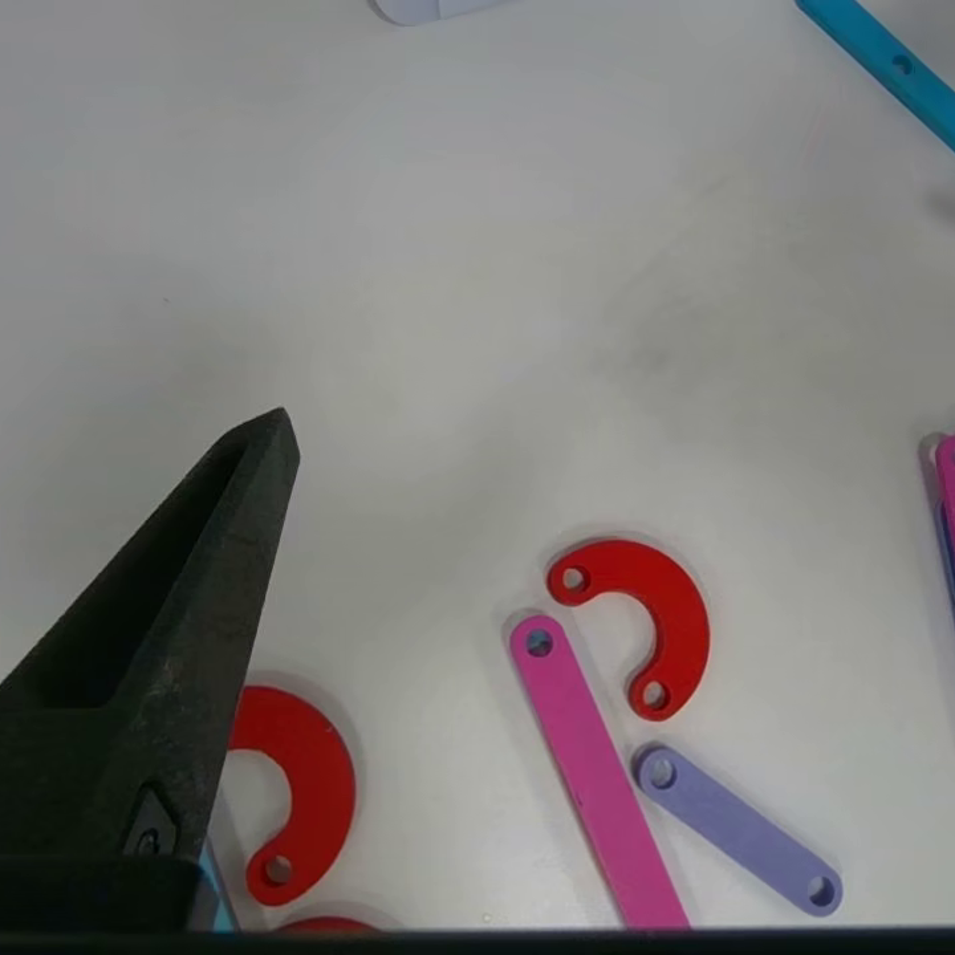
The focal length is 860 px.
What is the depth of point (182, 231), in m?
0.32
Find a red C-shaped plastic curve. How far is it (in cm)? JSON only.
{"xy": [283, 727], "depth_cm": 27.9}
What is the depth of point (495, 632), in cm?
30.5
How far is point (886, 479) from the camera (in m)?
0.34
